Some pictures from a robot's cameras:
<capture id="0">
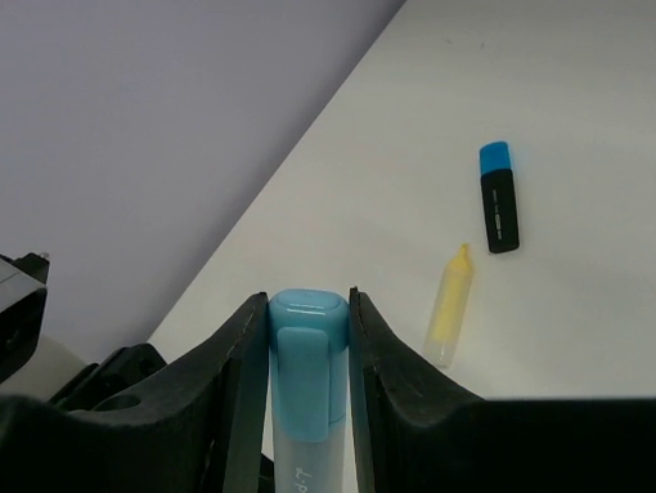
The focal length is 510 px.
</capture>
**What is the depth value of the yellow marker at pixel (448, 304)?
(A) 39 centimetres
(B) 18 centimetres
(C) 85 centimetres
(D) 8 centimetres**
(A)

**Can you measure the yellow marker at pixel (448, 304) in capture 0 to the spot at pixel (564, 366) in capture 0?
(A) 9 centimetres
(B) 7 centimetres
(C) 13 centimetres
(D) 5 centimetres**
(A)

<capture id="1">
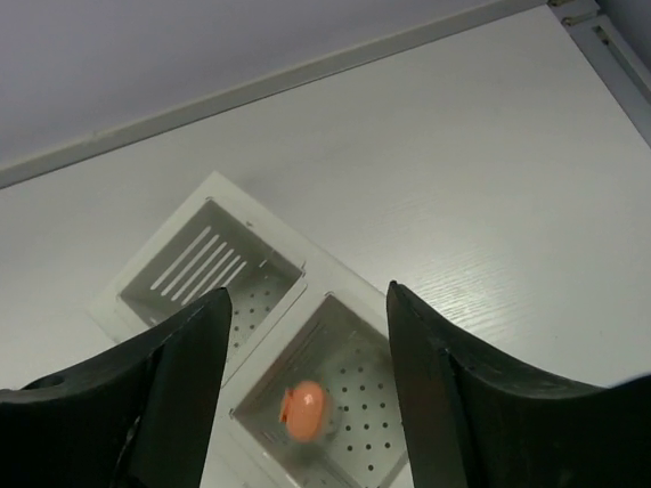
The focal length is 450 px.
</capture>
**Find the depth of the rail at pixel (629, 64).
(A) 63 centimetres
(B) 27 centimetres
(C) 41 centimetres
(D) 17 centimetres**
(C)

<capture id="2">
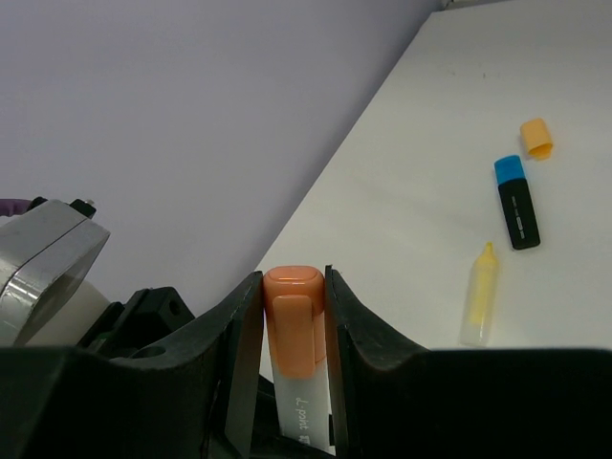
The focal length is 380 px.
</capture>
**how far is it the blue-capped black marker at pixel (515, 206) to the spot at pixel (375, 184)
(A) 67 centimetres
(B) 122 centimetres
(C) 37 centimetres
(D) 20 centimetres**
(D)

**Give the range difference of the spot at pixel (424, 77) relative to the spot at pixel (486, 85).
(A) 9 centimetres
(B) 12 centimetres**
(A)

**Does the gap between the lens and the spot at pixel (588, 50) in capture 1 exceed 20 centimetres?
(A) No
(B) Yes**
(B)

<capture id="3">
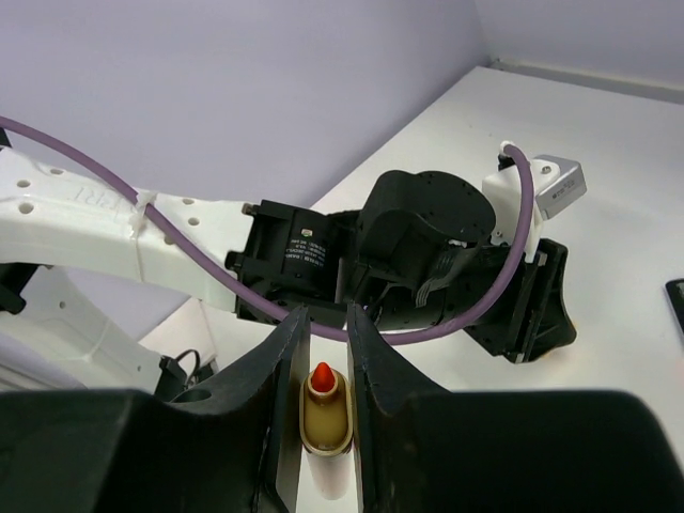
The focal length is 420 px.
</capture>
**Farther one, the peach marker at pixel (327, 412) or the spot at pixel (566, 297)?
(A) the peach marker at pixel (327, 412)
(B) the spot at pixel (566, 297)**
(B)

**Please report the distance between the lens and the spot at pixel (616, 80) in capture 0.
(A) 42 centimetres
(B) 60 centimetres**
(A)

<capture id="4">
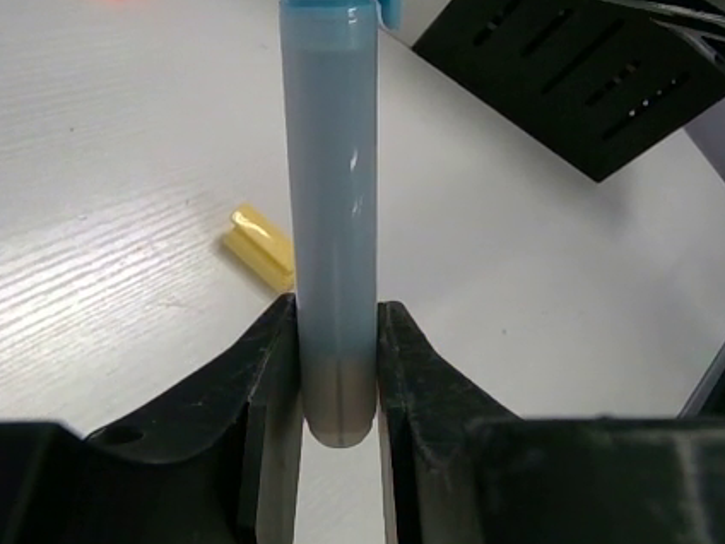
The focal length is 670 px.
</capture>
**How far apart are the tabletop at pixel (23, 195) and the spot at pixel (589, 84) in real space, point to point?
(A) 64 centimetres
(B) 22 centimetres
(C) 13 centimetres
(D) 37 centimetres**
(D)

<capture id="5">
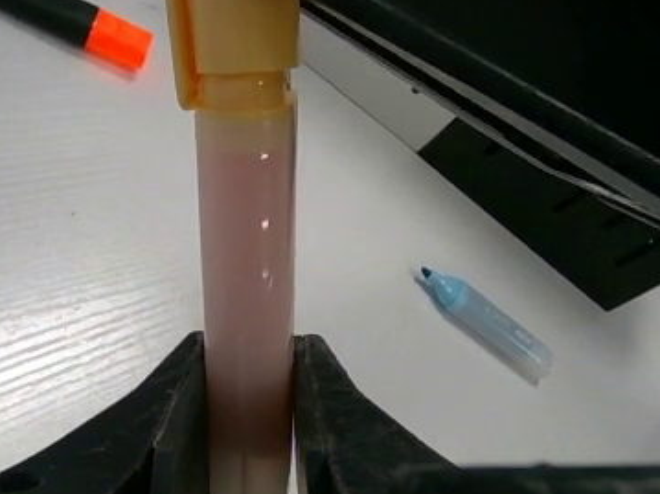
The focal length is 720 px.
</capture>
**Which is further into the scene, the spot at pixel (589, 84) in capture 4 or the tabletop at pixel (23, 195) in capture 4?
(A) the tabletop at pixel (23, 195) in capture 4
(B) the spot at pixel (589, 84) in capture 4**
(B)

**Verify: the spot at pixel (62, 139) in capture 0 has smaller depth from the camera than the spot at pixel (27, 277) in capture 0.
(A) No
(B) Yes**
(A)

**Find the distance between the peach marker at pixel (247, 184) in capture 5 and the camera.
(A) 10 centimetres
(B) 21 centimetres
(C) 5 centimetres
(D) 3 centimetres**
(A)

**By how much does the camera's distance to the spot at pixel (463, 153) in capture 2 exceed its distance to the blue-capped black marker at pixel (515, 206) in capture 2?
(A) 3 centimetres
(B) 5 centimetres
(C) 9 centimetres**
(C)

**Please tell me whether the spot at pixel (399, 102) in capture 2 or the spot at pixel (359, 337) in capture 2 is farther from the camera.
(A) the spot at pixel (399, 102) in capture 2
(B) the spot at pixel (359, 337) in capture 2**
(A)

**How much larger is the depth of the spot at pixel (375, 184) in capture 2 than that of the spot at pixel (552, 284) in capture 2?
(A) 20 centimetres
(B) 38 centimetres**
(A)

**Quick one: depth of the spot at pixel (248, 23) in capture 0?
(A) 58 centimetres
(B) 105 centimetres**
(A)

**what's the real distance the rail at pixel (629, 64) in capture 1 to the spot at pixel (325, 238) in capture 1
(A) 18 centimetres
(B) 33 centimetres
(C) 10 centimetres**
(B)

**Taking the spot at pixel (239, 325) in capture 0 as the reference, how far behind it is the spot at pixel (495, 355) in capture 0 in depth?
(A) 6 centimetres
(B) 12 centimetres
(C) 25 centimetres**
(C)

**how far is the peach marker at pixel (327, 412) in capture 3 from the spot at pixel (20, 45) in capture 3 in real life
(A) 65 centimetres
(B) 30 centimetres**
(A)

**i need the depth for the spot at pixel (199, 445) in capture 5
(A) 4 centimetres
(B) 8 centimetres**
(B)

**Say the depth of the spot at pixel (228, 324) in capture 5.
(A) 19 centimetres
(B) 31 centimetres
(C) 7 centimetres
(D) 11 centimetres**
(D)

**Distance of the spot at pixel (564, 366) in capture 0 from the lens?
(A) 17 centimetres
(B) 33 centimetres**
(B)

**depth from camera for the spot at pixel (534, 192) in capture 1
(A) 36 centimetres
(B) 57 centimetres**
(A)

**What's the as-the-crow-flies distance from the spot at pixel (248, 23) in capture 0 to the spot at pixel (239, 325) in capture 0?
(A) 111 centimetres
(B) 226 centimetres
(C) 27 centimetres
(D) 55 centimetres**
(D)

